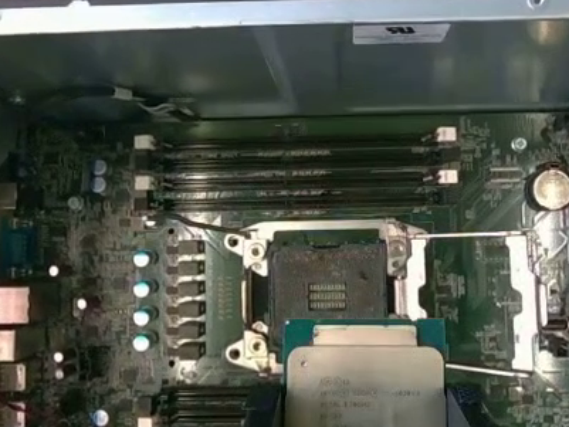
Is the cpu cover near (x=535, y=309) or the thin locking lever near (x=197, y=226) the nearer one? cpu cover
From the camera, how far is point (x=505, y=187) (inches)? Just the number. 10.9
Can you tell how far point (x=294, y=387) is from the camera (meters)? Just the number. 0.156
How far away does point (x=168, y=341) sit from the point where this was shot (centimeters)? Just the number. 29.1
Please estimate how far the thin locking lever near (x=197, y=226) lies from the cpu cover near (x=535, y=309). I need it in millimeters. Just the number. 164
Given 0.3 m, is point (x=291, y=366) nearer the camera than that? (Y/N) Y
